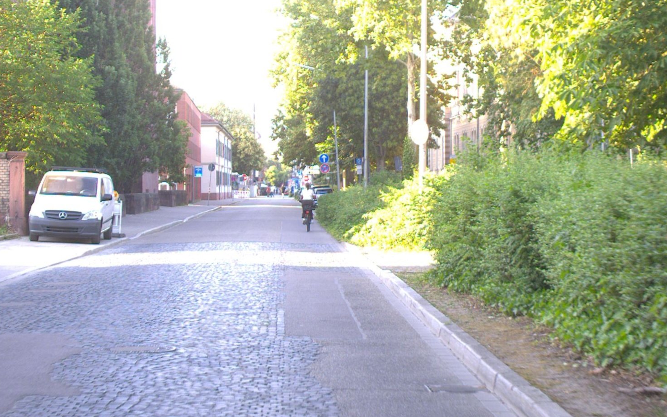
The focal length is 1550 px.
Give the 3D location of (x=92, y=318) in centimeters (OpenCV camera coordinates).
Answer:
(-301, 136, 1926)

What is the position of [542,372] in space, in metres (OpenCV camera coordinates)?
(1.77, 1.38, 13.16)

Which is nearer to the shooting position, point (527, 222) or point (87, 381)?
point (87, 381)

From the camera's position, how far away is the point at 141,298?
22.5 meters

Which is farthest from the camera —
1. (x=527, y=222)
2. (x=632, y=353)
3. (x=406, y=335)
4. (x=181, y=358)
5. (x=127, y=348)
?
(x=527, y=222)

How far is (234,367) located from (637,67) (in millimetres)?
14589

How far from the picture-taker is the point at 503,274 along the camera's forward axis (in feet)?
64.3

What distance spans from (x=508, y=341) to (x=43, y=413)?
19.8 ft

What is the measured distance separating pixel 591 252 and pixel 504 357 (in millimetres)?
1259

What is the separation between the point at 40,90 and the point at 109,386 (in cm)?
3190

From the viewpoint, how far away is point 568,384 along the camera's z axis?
12.4 meters

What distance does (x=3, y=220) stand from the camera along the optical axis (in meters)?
43.0

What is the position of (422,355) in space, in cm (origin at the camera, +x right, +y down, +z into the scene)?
(89, 146, 1554)

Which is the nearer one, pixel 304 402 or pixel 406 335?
pixel 304 402

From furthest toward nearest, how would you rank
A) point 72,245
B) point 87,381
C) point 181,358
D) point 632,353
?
point 72,245 > point 181,358 > point 87,381 > point 632,353

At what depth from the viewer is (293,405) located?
38.5ft

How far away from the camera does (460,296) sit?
22447 millimetres

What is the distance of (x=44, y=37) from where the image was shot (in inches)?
1734

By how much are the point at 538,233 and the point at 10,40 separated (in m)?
27.4

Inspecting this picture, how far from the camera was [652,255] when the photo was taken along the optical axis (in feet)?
38.2

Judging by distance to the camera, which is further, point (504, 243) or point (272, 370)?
point (504, 243)

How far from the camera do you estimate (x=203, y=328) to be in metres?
17.8

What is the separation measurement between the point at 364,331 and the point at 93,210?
23.6 meters
